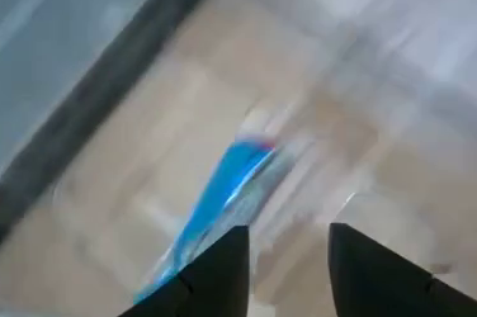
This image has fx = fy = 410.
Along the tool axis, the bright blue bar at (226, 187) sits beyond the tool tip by eleven centimetres.
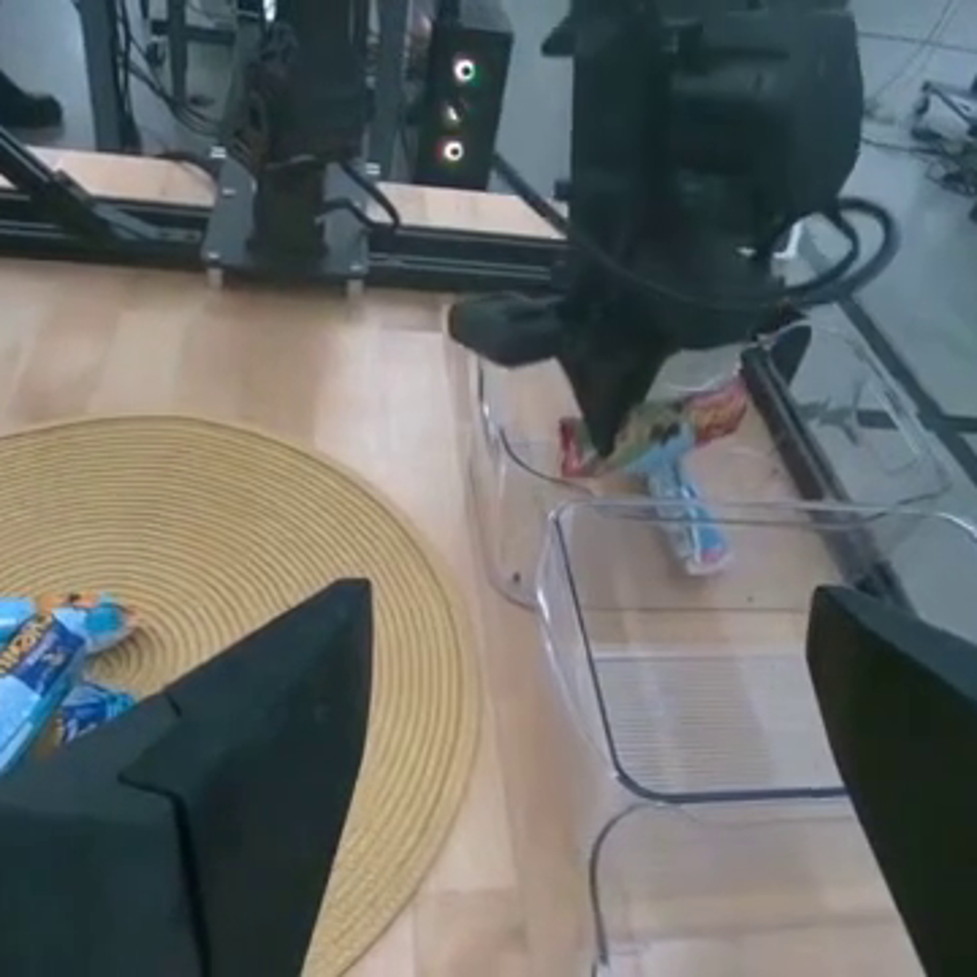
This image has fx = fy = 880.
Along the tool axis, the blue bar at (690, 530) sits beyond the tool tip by thirty-eight centimetres.
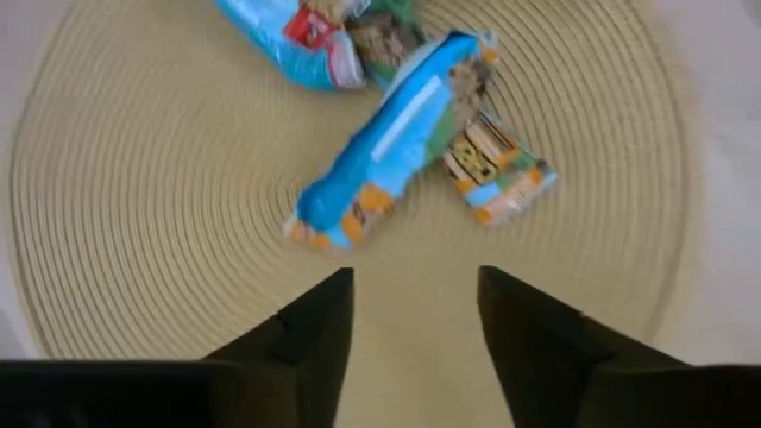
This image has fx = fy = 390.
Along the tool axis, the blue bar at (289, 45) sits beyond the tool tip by eleven centimetres.
